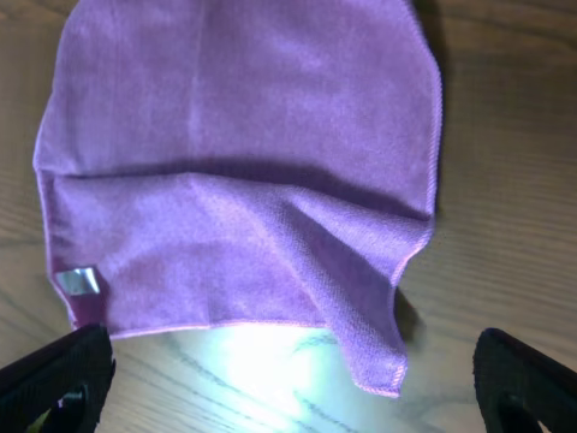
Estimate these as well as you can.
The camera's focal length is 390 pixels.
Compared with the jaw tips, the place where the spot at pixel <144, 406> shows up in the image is lower.
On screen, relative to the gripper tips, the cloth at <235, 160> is higher.
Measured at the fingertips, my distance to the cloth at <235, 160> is 8 in.
